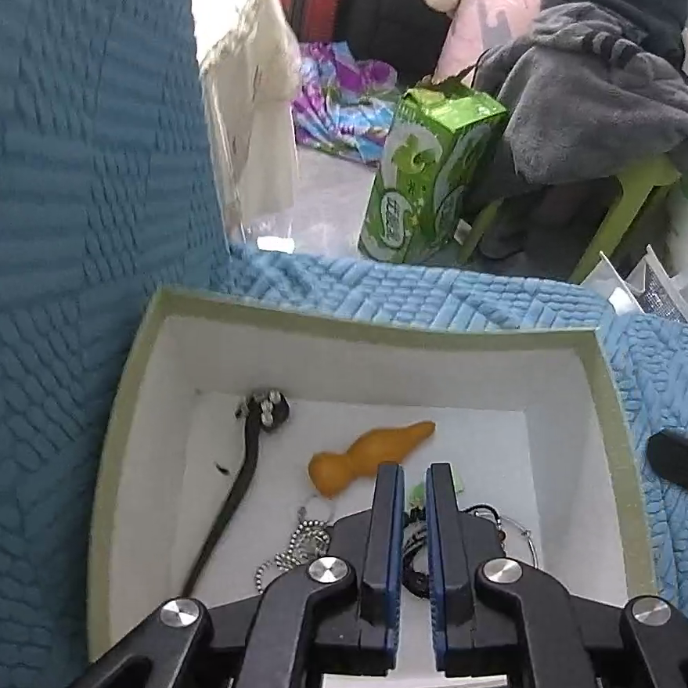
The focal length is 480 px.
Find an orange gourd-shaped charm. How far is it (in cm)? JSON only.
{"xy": [332, 473], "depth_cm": 28.1}
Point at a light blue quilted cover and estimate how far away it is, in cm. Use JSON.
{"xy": [36, 268], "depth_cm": 13.1}
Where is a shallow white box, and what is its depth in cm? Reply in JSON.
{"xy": [523, 409], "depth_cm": 34.0}
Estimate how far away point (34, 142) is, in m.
0.115
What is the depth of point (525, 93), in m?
0.708
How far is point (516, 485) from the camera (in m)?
0.317
